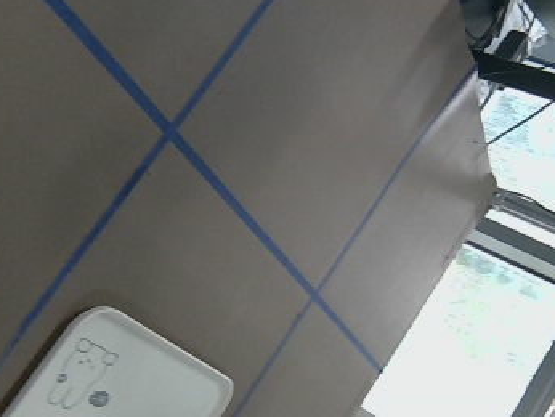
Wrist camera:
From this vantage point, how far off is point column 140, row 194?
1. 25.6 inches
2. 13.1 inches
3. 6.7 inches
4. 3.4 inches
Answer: 1
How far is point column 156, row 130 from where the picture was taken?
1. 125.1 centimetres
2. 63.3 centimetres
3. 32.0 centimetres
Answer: 2
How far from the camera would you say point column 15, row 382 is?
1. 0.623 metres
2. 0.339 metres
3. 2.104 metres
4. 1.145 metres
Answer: 1
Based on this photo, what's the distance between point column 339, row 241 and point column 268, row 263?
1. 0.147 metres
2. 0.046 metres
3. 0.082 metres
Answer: 1
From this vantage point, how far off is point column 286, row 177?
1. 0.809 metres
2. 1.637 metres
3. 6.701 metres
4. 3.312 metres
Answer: 1
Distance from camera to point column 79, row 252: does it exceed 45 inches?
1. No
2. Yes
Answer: 1
